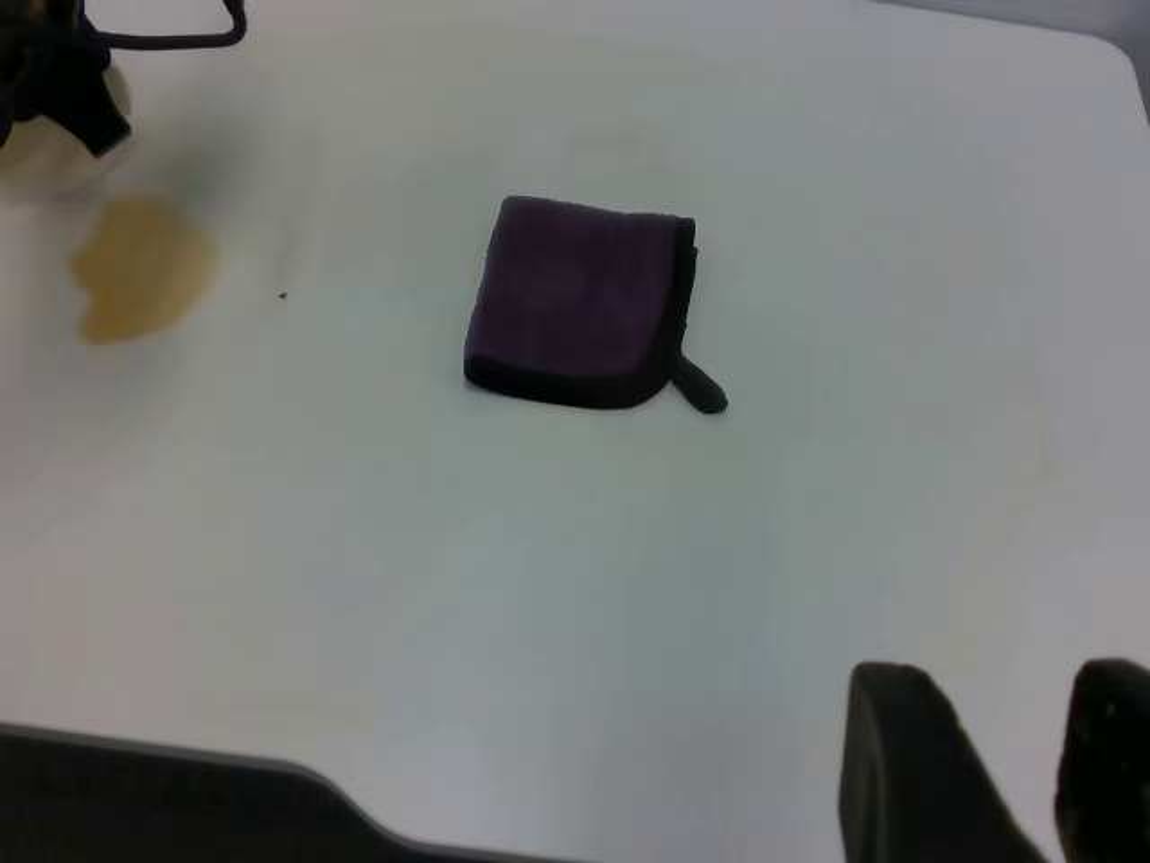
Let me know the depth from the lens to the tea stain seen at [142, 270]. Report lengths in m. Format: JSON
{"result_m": 0.586}
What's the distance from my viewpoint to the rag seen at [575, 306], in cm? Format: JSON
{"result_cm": 57.8}
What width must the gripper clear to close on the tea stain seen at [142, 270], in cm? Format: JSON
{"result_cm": 7.4}
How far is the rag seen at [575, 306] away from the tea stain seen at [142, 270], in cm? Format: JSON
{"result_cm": 23.1}
